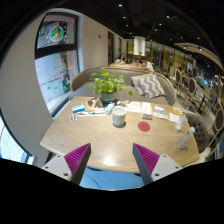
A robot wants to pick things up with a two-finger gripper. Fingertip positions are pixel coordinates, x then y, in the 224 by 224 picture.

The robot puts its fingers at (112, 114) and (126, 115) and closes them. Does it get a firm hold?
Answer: Yes

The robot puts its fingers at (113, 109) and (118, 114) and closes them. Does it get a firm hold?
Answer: Yes

